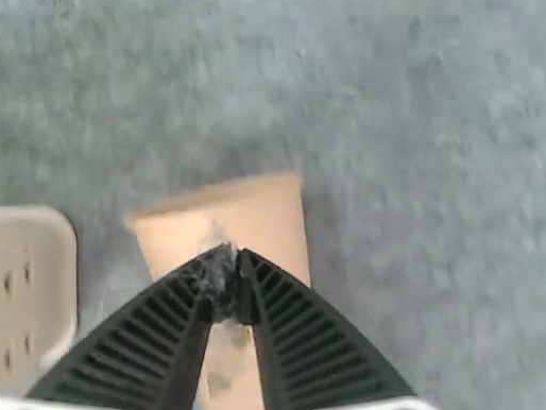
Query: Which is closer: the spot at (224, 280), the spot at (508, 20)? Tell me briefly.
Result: The closer one is the spot at (224, 280).
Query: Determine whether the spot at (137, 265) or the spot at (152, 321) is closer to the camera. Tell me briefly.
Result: That would be the spot at (152, 321).
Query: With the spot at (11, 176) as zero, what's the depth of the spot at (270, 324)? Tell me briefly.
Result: Close to -5.2 inches.
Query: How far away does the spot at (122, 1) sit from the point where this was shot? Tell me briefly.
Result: Roughly 9.4 inches.
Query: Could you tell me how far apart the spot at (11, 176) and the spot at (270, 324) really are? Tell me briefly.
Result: roughly 7.5 inches
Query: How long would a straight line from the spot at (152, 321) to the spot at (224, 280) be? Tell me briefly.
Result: I get 0.9 inches.
